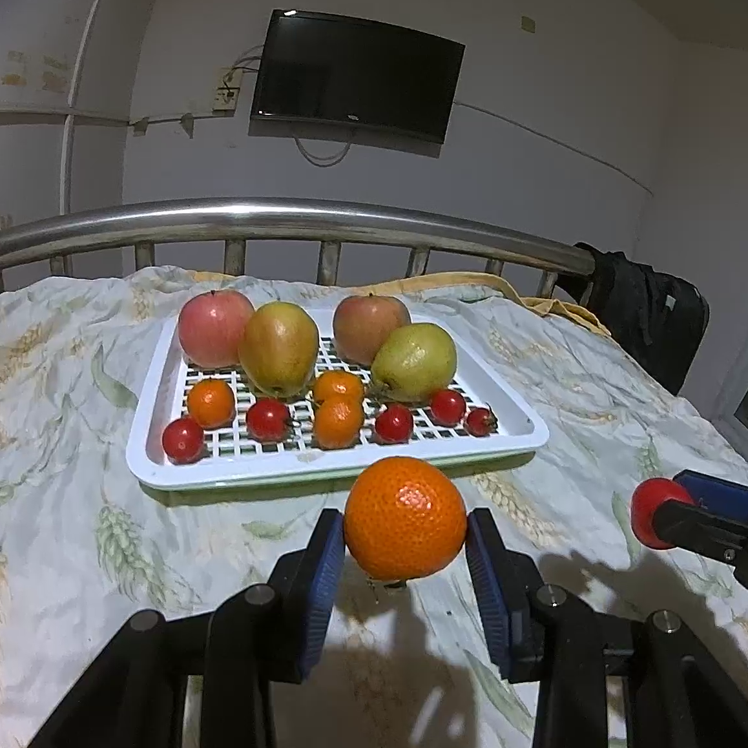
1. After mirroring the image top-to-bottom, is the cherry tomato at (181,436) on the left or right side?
left
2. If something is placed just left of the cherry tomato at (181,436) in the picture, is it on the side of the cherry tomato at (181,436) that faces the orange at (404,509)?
no
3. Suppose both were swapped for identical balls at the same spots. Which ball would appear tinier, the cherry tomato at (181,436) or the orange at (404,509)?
the cherry tomato
